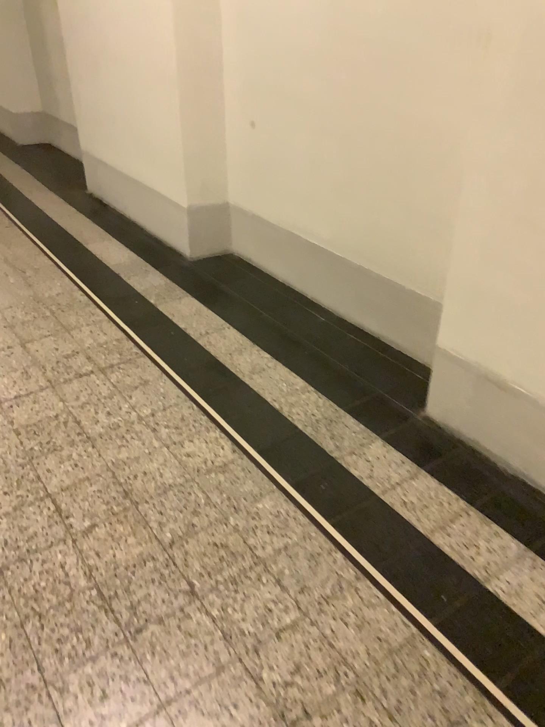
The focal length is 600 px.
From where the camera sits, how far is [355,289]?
110 inches

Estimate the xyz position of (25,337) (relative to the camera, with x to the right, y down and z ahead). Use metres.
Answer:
(-1.13, -0.08, 2.78)

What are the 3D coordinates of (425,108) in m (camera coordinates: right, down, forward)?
(0.55, -0.88, 2.14)

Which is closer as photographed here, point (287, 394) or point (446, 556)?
point (446, 556)

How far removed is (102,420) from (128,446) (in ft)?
0.63

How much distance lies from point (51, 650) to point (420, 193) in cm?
191

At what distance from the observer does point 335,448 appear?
82.6 inches

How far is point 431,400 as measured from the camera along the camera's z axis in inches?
86.9

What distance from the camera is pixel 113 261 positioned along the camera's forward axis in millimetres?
3531

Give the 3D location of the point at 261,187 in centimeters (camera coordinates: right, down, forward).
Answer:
(-5, -89, 320)

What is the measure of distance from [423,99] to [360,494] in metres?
1.39

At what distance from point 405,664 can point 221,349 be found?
156 centimetres

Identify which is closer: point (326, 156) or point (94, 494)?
point (94, 494)

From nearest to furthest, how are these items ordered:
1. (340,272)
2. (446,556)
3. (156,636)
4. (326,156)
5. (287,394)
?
(156,636)
(446,556)
(287,394)
(326,156)
(340,272)

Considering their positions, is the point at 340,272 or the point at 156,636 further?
the point at 340,272

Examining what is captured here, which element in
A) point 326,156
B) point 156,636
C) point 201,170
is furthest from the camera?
point 201,170

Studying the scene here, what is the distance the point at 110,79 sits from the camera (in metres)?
3.80

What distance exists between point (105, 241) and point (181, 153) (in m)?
0.89

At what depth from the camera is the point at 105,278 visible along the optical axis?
3332mm

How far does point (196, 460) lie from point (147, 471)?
16 cm

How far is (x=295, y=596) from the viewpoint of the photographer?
1593mm

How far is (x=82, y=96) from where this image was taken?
4.27m

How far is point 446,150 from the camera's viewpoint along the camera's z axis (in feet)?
6.99
